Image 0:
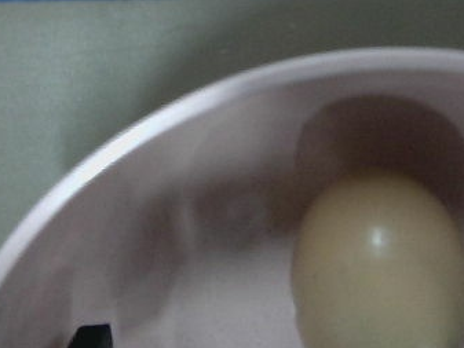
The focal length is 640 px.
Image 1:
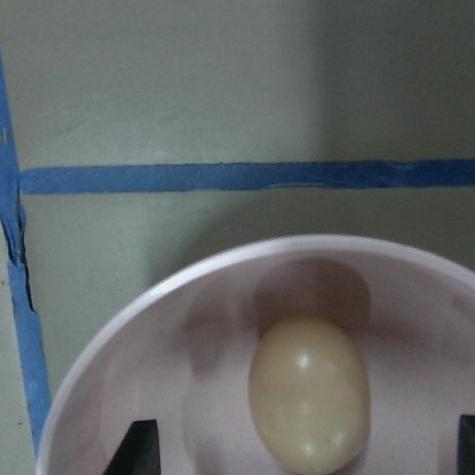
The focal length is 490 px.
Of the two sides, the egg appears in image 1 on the right.
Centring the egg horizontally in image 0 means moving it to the left.
